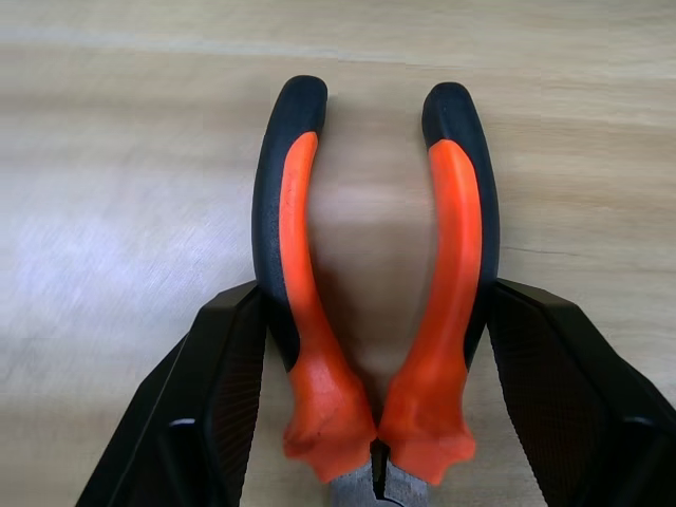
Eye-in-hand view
How far does the spot at [350, 136] lie from the point of view of this shot? Roughly is fine. Write numbers in words. Eleven centimetres.
Is the spot at [203, 132] more in the foreground than the spot at [450, 310]? No.
How far off is the orange-and-black pliers seen at [446, 275] from whoever took this picture? Roughly is fine. Write numbers in words. Nine centimetres.
For my depth test, please say which of the spot at [256, 232] and the spot at [222, 96] is the farther object. The spot at [222, 96].
How far is the spot at [203, 132] located from the orange-and-black pliers seen at [446, 275]? Roughly is fine. Write numbers in words. Seven centimetres.
Any idea how far the spot at [350, 136] is from the spot at [218, 237]? Roughly is fine. Write numbers in words. Four centimetres.
Camera distance of the spot at [115, 198]? Roughly is fine. Write numbers in words. Eleven centimetres.
